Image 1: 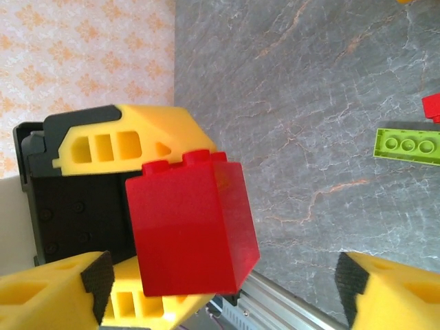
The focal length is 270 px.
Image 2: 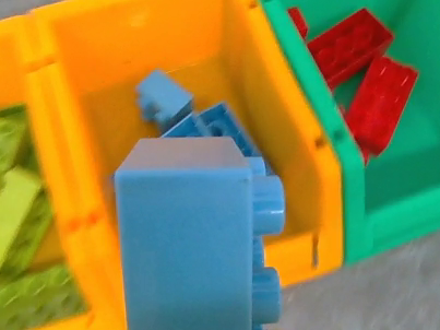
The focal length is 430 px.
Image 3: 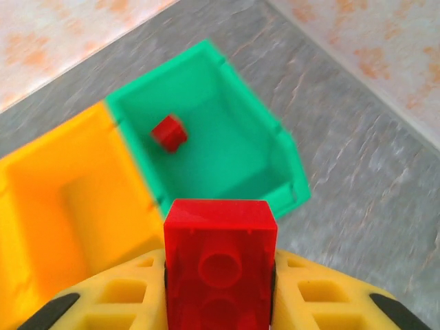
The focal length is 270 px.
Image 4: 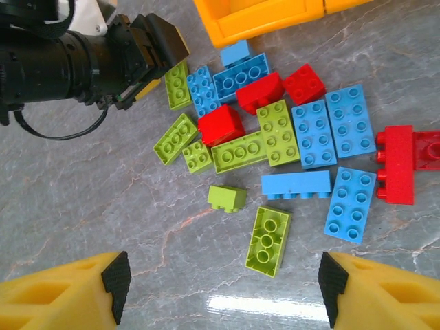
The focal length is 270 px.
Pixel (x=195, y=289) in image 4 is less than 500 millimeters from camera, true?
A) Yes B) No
A
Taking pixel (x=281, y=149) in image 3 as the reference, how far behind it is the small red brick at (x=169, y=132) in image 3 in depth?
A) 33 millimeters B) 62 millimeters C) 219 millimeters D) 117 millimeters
B
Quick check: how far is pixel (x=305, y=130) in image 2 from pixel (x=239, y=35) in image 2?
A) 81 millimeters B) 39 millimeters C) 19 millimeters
A
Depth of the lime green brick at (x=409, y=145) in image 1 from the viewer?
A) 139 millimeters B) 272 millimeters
B
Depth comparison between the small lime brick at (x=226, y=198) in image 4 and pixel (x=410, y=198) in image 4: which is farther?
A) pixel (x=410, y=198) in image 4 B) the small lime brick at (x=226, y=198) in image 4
B
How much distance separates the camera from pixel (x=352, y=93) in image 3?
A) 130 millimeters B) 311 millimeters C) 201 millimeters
B
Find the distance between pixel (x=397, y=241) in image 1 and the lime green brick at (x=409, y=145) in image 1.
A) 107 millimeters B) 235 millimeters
A
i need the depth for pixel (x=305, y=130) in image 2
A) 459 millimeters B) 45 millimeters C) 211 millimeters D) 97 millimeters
C
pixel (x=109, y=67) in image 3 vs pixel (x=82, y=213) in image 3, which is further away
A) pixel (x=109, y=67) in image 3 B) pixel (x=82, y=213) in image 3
A
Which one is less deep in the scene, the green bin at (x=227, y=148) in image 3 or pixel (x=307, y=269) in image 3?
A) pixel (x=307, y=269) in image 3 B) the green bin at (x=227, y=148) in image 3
A
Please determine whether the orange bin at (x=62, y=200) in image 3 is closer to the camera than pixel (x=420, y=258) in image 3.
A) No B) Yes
A
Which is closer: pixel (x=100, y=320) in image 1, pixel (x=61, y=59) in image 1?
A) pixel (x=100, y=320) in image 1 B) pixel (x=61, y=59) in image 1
A
